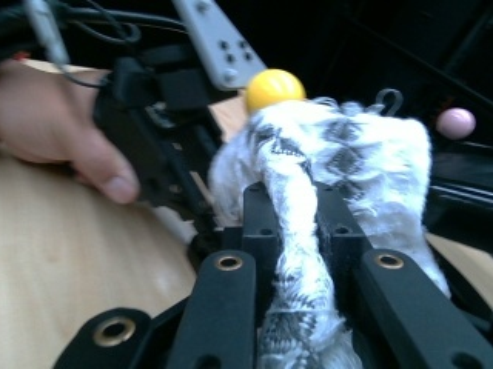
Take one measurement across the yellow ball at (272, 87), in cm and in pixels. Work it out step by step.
Physical size ≈ 2.8 cm
Edges: (245, 95), (299, 80)
Apparent size = sqrt((299 - 245)^2 + (95 - 80)^2) = 56 px
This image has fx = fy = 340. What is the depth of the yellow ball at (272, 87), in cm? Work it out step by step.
Distance from the camera = focal length * physical size / apparent size = 340 * 2.8 / 56 = 17.0 cm
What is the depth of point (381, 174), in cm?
10.6
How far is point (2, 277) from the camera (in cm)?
18.1
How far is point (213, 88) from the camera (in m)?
0.170
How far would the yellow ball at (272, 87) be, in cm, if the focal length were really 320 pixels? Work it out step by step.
Distance from the camera = focal length * physical size / apparent size = 320 * 2.8 / 56 = 16.0 cm
